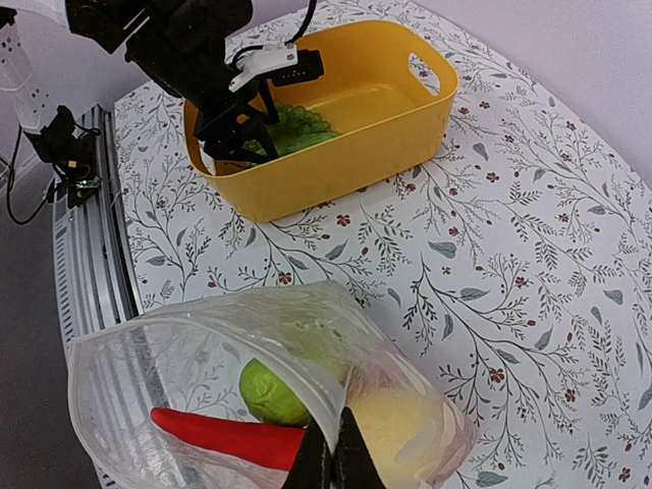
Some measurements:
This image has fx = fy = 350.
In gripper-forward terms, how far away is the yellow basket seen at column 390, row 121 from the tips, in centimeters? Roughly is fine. Only counting the approach direction, the yellow basket seen at column 390, row 121 is forward of the fingertip plane by 27 centimeters.
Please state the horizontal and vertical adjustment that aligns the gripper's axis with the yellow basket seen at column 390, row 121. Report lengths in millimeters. To center the yellow basket seen at column 390, row 121 on the tool axis, the gripper moves 61 millimeters right and 57 millimeters up.
